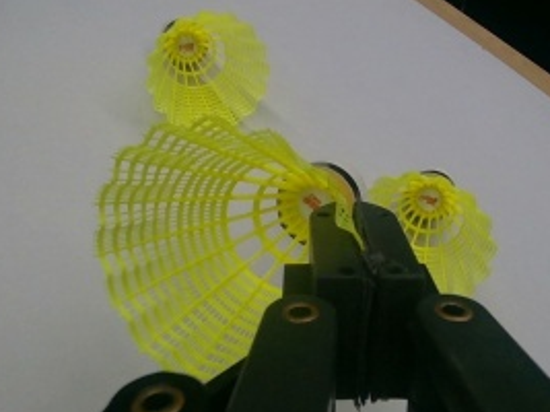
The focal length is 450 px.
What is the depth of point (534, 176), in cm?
30.8
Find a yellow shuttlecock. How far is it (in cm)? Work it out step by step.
Position in the image: (207, 60)
Endpoints: (148, 69), (265, 63)
Size in pixels = √((265 − 148)² + (69 − 63)²) = 117 px
Physical size ≈ 6.2 cm
Depth = focal length × physical size ÷ size in pixels = 450 × 6.2 ÷ 117 = 23.8 cm
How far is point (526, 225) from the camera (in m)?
0.270
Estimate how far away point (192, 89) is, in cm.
25.0
